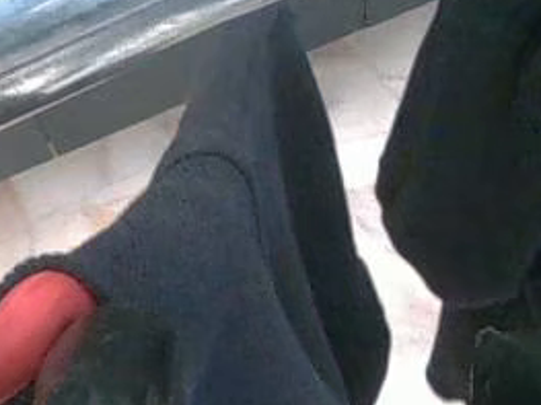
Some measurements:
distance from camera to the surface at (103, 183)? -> That's 44.9 in.
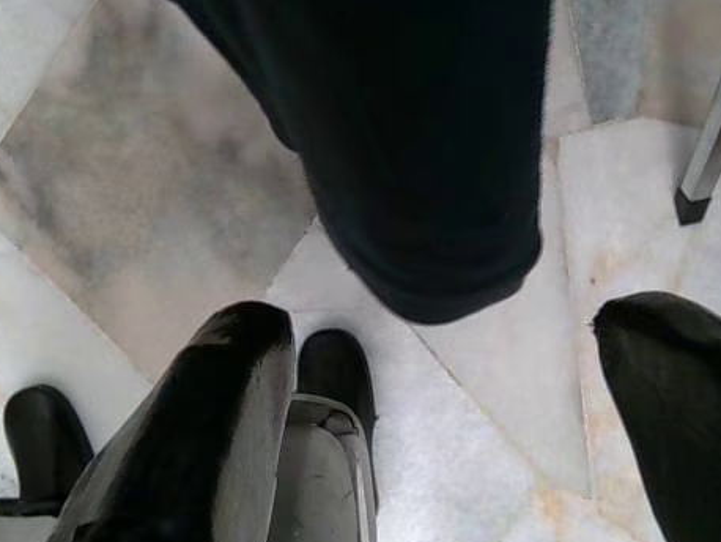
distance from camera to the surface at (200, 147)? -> That's 24.9 in.
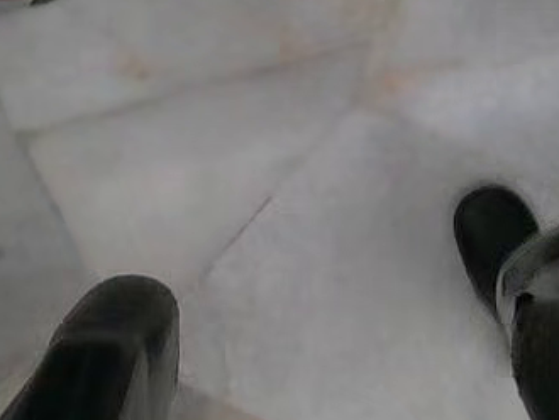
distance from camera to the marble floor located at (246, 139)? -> That's 25.3 in.
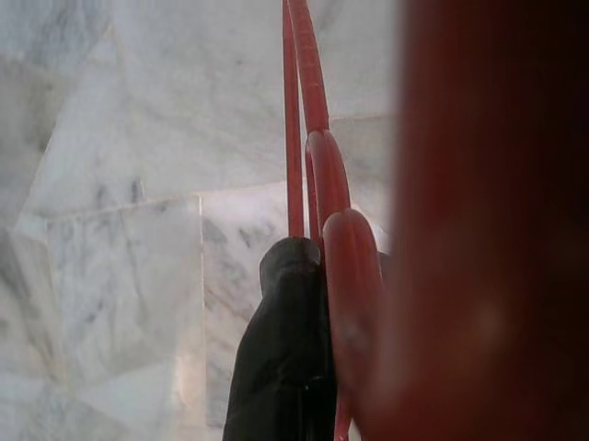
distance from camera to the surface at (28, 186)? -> That's 29.1 in.
